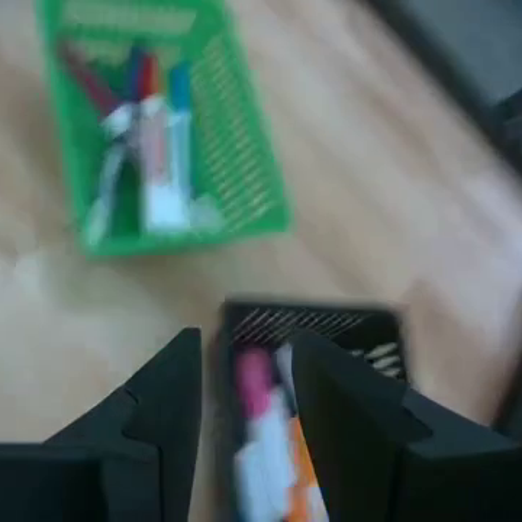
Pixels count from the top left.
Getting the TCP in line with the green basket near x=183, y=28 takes 3 centimeters to the left and 9 centimeters up.
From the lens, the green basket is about 30 centimeters away.
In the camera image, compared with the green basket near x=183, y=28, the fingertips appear lower.
